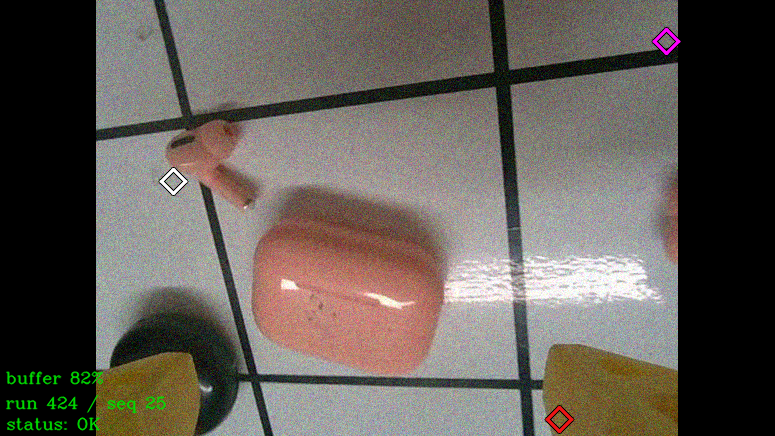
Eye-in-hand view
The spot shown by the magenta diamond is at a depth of 12.5 cm.
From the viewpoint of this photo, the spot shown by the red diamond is 9.1 cm away.
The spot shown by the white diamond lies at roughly 16.6 cm from the camera.
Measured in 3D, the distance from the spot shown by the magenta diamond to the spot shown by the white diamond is 15.3 cm.
